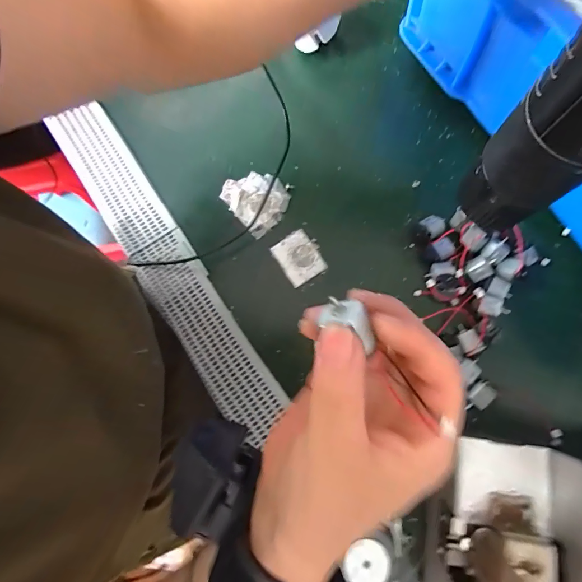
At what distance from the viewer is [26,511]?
18.1 cm

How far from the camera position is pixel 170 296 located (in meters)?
0.348

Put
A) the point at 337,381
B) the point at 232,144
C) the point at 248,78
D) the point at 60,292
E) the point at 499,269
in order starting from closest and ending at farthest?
1. the point at 337,381
2. the point at 60,292
3. the point at 499,269
4. the point at 248,78
5. the point at 232,144

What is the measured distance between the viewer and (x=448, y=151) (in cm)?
34.4

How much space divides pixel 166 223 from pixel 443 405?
12.15 inches

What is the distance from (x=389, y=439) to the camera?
0.471 ft

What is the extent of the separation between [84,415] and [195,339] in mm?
132

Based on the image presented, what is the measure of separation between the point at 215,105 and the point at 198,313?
32.9 centimetres

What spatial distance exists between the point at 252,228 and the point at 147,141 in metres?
0.307

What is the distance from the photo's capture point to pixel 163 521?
0.397 metres

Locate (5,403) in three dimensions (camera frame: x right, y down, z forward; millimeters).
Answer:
(-129, 51, 179)

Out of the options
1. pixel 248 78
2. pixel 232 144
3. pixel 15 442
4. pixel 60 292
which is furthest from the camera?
pixel 232 144

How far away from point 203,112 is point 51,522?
0.494m

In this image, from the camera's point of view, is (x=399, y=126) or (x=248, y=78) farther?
(x=248, y=78)

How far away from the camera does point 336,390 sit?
0.425ft

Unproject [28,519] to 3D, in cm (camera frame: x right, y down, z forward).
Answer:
(-12.0, 10.4, 18.1)

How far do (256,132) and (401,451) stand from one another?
48.7cm

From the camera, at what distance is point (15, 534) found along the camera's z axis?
176mm

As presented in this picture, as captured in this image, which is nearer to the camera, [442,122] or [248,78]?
[442,122]

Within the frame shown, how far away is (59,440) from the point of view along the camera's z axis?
0.196m

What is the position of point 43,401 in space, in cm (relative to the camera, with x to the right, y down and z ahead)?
(-12.2, 5.4, 19.3)

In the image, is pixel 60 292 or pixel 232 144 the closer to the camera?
pixel 60 292

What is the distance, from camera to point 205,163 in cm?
55.9
